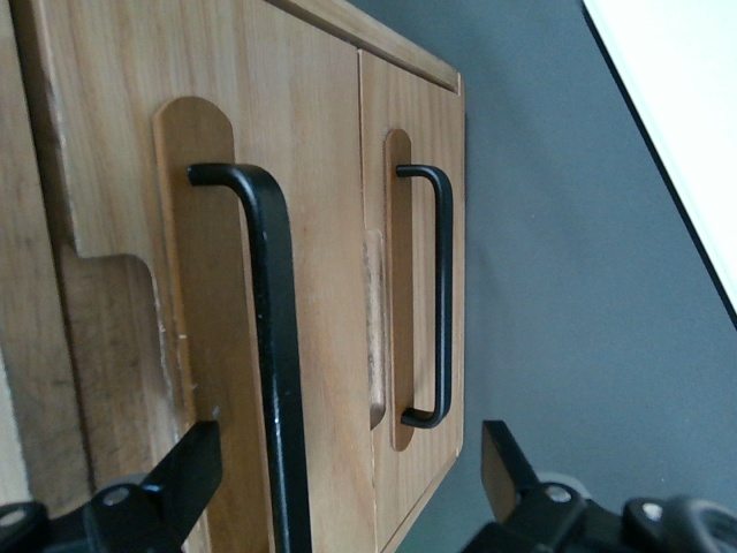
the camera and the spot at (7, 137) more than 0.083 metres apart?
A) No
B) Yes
B
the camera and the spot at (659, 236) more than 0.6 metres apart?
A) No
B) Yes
A
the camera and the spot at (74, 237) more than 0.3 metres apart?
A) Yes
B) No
B
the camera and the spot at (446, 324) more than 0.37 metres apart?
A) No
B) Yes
A
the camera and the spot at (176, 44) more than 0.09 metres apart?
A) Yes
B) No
A
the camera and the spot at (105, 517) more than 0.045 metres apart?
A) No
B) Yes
B
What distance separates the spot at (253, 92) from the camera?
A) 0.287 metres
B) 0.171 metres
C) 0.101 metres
B
